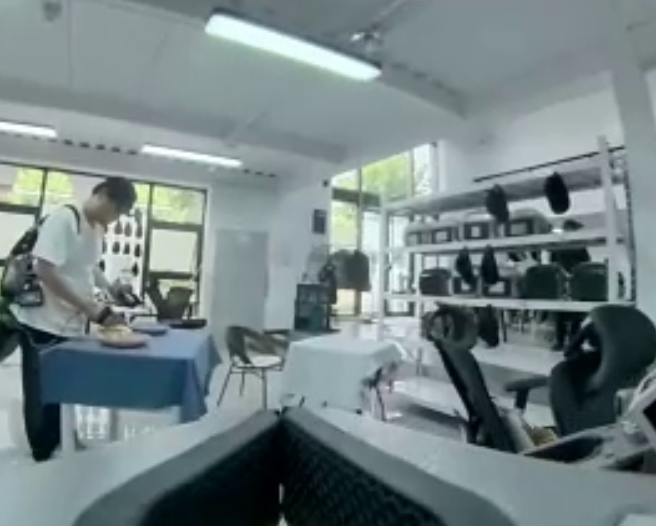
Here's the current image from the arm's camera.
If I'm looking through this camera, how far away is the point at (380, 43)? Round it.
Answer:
About 207 centimeters
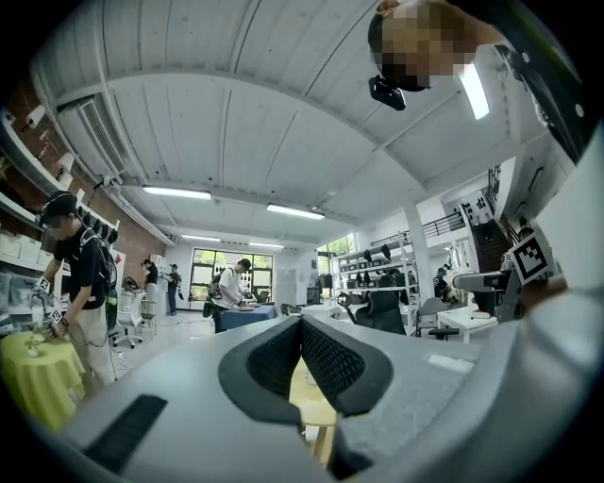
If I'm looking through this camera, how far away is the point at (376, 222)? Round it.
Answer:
About 343 centimeters
